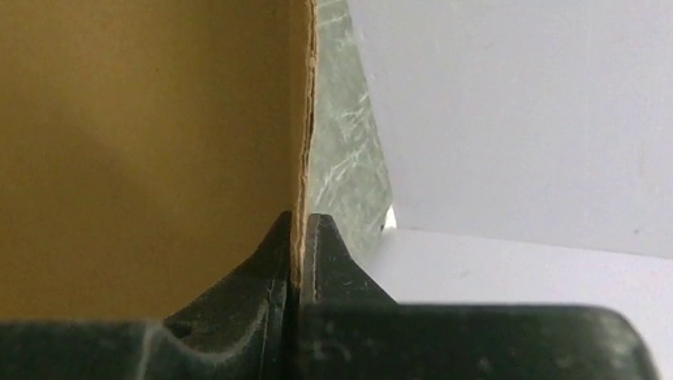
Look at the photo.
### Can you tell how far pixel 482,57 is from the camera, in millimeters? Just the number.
564

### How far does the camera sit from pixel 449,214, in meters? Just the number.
0.728

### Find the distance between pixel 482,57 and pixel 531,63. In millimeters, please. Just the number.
48

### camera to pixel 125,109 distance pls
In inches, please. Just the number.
7.0

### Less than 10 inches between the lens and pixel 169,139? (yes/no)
yes

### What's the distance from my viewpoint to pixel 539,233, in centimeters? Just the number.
69.6

